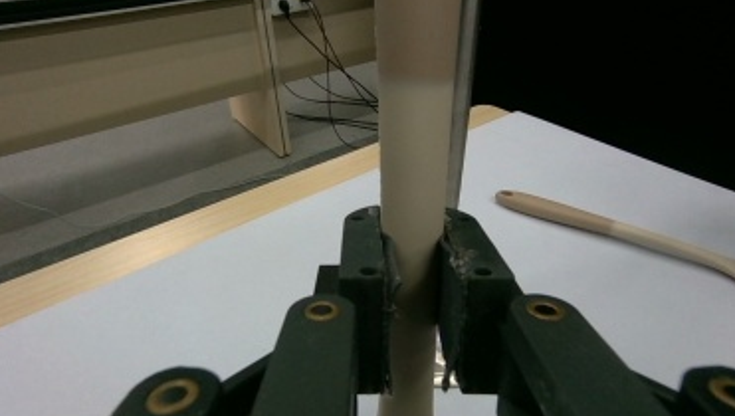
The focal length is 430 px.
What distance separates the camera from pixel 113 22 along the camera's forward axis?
52.62 inches

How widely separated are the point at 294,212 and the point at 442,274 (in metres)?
0.40

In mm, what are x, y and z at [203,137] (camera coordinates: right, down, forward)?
(-821, -351, 2156)

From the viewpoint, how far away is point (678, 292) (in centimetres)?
36.8

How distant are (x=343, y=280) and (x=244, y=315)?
315mm

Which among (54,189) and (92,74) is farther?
(54,189)

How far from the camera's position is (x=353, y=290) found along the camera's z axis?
0.08 metres

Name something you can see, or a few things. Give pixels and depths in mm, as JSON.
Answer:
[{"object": "beige solid-bladed spatula", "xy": [413, 123], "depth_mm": 81}, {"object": "beige slotted turner", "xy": [646, 242], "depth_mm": 408}]

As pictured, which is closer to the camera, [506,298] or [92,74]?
[506,298]

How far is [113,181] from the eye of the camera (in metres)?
1.84

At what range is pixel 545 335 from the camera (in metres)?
0.07

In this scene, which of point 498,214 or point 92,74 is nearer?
point 498,214

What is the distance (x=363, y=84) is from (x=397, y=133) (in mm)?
1947

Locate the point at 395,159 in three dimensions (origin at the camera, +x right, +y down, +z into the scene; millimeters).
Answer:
(5, -10, 85)

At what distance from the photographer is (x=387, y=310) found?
0.08m

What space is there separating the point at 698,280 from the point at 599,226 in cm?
9.2

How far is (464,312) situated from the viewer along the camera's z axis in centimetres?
7.8

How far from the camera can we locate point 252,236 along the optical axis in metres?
0.45
